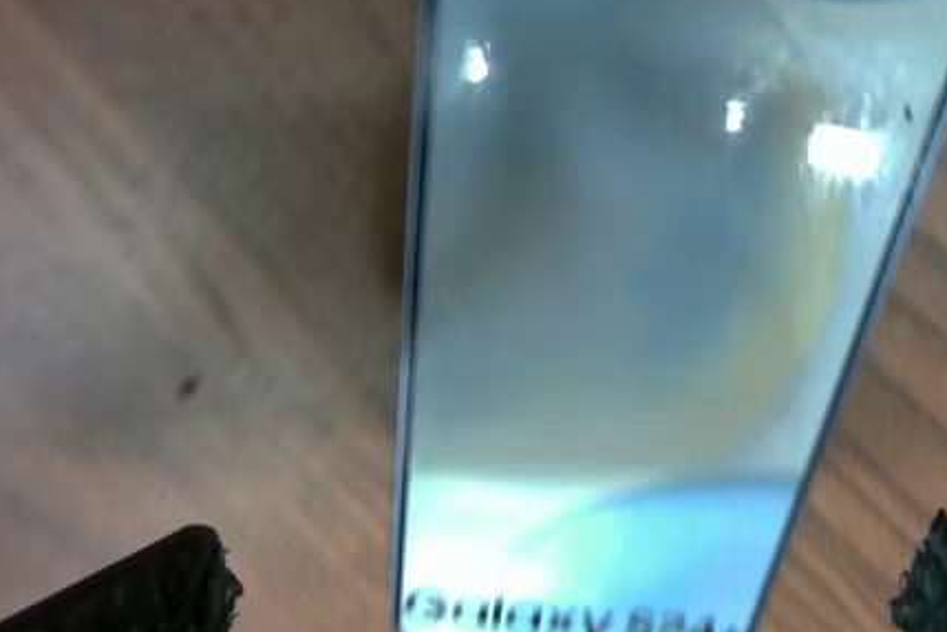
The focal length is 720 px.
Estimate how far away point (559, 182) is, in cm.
10.7
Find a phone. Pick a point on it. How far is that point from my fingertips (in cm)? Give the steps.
Where the fingertips would meet: pixel (573, 569), depth ≈ 9.5 cm
Phone: pixel (694, 69), depth ≈ 10.1 cm
Ahead = object depth - fingertip depth = 10.1 - 9.5 = 0.6 cm
Right of the fingertips ≈ 1.7 cm
Down from the fingertips ≈ -6.8 cm
Total distance = sqrt(ahead^2 + right^2 + down^2) = sqrt(0.6^2 + 1.7^2 + (-6.8)^2) = 7.0 cm
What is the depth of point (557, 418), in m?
0.125
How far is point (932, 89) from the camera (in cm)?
10.1
